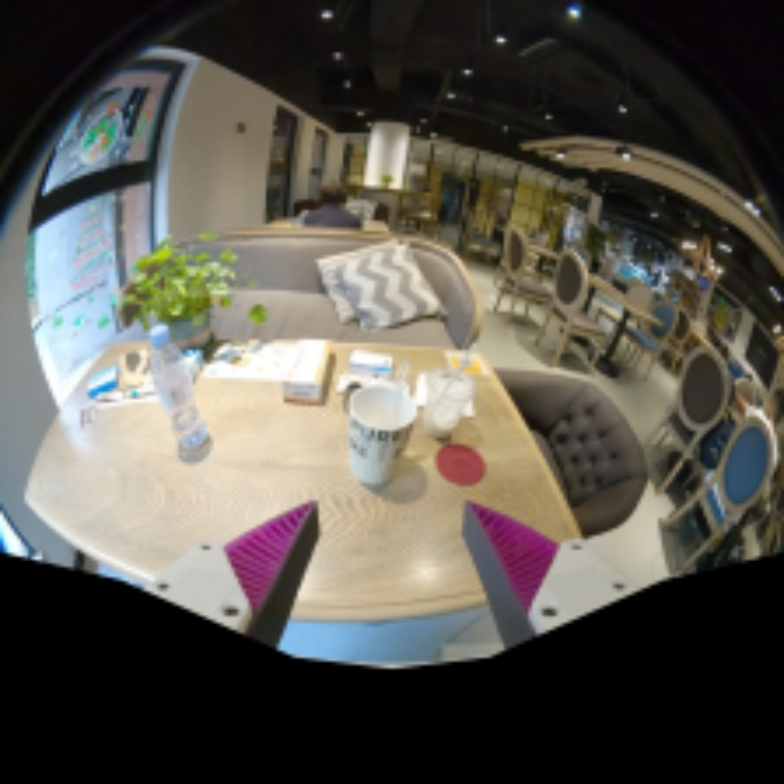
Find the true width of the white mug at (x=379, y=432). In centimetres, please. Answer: about 7.3 centimetres
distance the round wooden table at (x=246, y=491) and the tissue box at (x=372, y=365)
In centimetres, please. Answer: about 37.9 centimetres
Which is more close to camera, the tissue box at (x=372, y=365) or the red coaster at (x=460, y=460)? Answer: the red coaster
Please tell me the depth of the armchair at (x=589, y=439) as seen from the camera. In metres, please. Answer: about 0.817 metres
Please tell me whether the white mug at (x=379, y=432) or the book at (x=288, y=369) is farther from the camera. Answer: the book
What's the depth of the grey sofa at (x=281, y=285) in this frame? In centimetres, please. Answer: about 149.2 centimetres
